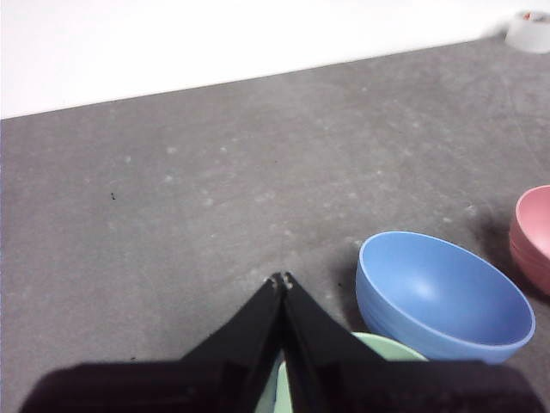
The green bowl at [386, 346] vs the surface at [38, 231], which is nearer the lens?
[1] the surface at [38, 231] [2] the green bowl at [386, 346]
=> 2
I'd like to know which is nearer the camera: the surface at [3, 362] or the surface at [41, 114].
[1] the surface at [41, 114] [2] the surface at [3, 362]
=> 2
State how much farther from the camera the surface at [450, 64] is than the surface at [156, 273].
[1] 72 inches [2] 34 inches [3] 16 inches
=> 3
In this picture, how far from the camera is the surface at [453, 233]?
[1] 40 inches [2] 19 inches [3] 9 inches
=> 2
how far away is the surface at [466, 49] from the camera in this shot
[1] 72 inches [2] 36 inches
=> 2
